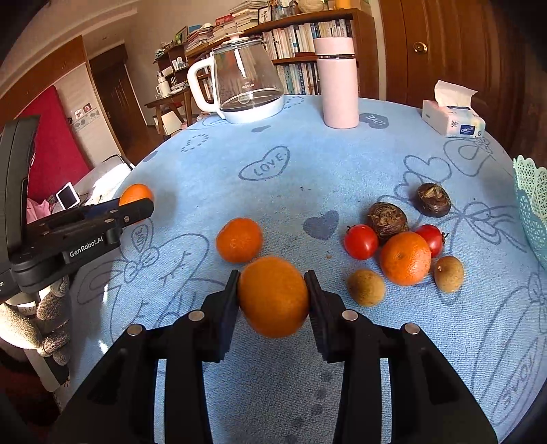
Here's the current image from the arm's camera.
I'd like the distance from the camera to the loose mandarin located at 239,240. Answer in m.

0.160m.

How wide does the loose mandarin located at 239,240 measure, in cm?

3.9cm.

